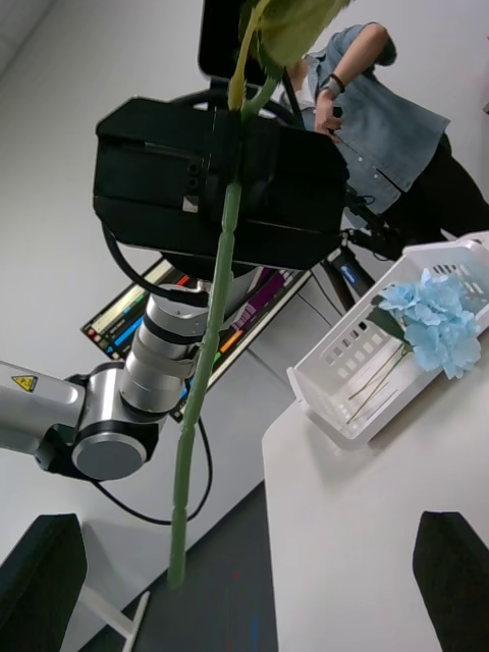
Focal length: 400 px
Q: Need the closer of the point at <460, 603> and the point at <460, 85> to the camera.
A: the point at <460, 603>
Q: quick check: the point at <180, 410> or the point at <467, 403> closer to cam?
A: the point at <467, 403>
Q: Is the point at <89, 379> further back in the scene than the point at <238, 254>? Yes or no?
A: yes
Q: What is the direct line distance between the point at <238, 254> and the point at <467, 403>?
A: 47.3 cm
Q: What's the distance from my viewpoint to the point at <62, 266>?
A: 235.6 cm
